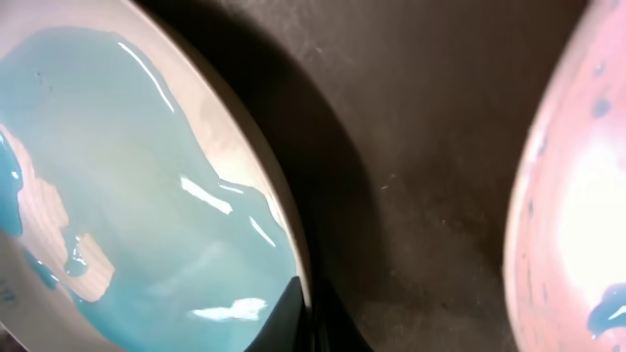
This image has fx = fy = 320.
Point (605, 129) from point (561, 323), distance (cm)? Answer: 4.9
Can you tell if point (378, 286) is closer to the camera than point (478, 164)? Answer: no
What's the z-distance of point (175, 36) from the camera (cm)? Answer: 8.4
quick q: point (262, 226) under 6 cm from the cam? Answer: no
